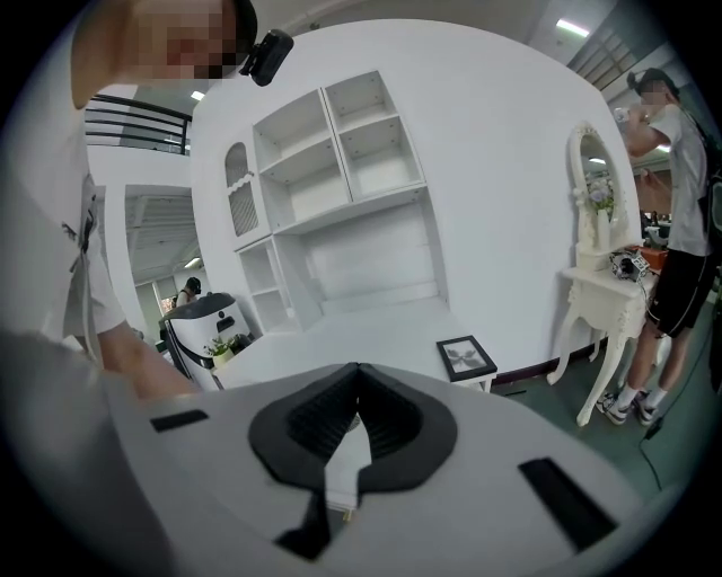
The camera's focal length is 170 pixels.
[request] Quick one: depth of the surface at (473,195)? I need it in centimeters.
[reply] I'd estimate 67.6 cm.
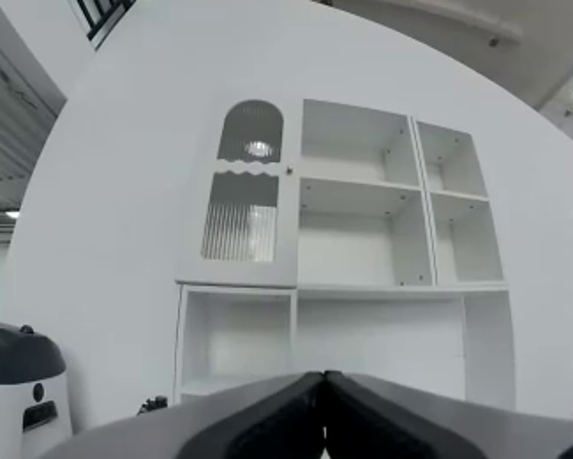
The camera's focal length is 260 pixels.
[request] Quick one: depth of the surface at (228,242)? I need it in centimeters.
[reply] I'd estimate 66.4 cm.
